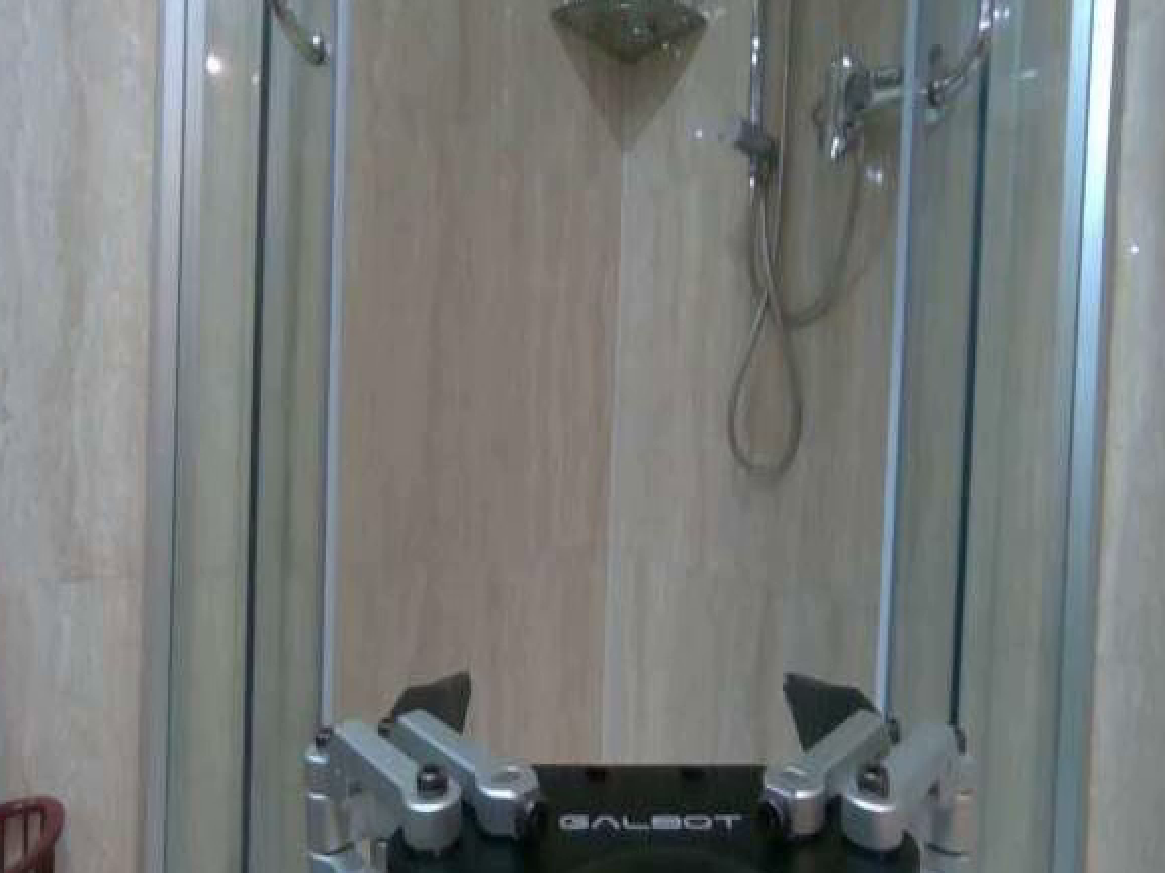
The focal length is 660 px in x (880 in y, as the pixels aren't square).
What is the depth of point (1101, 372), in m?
0.80
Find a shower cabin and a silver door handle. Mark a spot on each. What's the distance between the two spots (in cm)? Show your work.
Shower cabin: pixel (518, 419), depth ≈ 128.6 cm
Silver door handle: pixel (308, 41), depth ≈ 58.4 cm
Gap in the image plane ≈ 23.5 cm
Depth gap = 128.6 − 58.4 = 70.2 cm
Distance = √(gap in the image plane² + depth gap²) = √(23.5² + 70.2²) = 74.0 cm
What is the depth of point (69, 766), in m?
0.84
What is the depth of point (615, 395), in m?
1.43
